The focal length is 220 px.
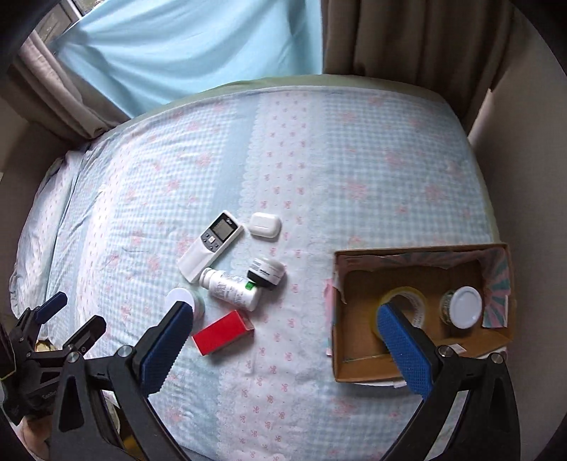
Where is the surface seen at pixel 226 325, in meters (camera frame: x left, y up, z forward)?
(0.097, -0.140, 0.336)

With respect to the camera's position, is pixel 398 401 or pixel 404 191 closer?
pixel 398 401

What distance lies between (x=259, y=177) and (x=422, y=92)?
563 millimetres

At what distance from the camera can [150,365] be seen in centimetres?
6.4

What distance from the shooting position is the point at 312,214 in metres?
0.404

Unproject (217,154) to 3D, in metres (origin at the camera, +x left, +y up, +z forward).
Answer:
(0.167, 0.212, 0.493)

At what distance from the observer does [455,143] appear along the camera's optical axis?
0.382 meters

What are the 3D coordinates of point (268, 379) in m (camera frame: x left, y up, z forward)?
(0.029, -0.243, 0.328)

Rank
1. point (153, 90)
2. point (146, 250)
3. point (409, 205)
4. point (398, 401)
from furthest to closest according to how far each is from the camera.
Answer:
point (153, 90) → point (146, 250) → point (409, 205) → point (398, 401)

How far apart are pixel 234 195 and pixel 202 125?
0.289 m

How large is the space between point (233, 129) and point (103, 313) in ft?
2.046

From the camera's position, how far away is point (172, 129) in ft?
1.865

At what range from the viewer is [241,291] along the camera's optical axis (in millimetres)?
347

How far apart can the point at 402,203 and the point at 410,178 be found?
0.214 ft

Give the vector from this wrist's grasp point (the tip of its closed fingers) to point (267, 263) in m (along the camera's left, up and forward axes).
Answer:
(0.028, 0.001, 0.217)

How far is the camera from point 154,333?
0.078 metres

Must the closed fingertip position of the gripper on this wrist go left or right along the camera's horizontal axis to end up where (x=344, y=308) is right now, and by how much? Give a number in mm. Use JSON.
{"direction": "right", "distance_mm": 97}

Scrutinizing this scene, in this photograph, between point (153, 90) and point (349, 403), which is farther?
point (153, 90)

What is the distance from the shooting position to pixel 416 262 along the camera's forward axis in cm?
30.3

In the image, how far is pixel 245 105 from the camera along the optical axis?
53.1cm

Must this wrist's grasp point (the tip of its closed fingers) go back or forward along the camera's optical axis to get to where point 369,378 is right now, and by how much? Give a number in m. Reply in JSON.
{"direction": "forward", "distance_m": 0.090}

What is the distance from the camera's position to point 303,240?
1.299 ft

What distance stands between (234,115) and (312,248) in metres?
0.429

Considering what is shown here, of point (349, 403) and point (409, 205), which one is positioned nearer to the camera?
point (349, 403)

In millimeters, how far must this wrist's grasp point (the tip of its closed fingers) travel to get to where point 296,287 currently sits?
249

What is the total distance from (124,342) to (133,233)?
11.18 inches

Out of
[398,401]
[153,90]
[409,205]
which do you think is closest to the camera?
[398,401]
